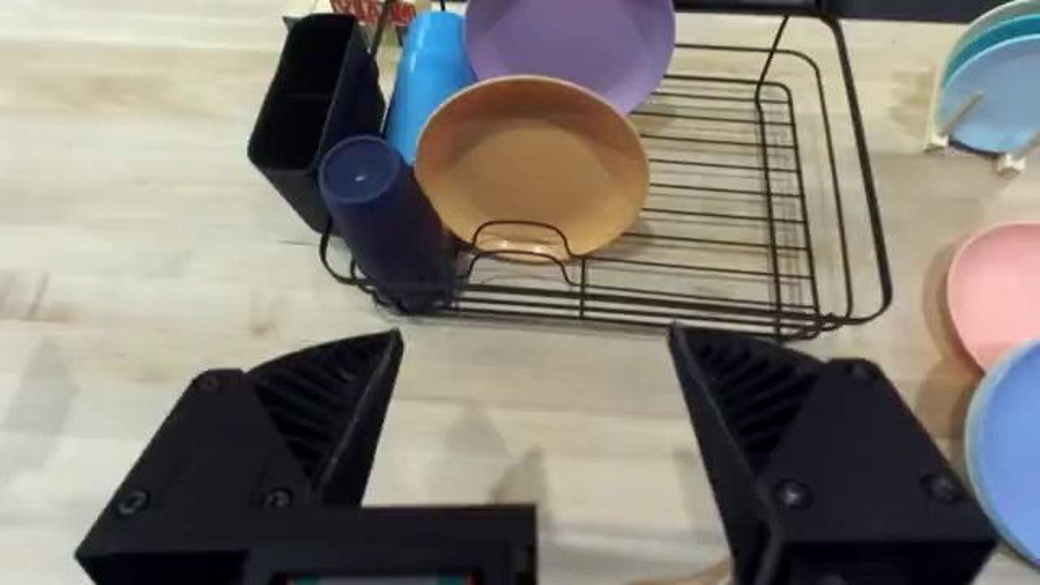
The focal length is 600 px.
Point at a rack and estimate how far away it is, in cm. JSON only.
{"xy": [732, 212], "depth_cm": 54.2}
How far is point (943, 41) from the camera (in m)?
0.63
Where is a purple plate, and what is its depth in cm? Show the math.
Pixel: (569, 41)
Edge pixels: (468, 57), (670, 57)
Size in pixels = 670 - 468 = 202 px
Physical size ~ 17.3 cm
Depth = focal length * physical size / size in pixels = 600 * 17.3 / 202 = 51.4 cm
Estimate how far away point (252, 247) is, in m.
0.53
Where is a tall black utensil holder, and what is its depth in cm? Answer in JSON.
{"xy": [309, 114], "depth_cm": 46.6}
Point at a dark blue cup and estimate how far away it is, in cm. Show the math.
Pixel: (382, 212)
Edge pixels: (348, 245), (427, 201)
Size in pixels = sqrt((427 - 348)**2 + (245 - 201)**2) = 90 px
Physical size ~ 6.1 cm
Depth = focal length * physical size / size in pixels = 600 * 6.1 / 90 = 40.7 cm
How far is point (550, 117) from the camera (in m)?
0.42
